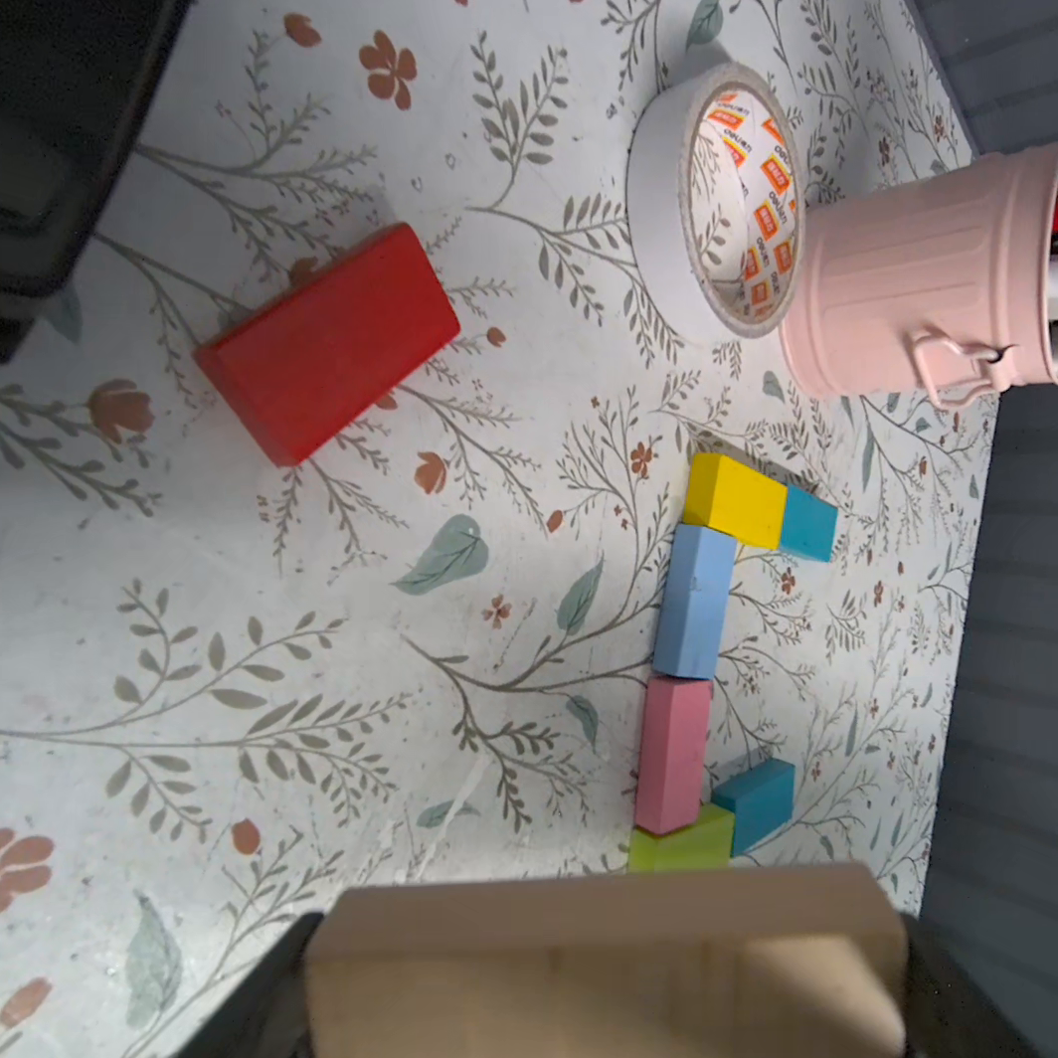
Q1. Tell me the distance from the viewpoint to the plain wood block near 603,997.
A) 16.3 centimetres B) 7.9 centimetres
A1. B) 7.9 centimetres

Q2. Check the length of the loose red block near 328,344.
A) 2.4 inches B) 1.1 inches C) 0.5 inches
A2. A) 2.4 inches

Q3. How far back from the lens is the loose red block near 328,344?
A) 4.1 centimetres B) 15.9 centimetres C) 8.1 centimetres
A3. B) 15.9 centimetres

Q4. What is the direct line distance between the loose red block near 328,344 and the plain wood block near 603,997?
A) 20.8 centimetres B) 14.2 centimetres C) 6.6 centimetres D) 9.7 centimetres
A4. B) 14.2 centimetres

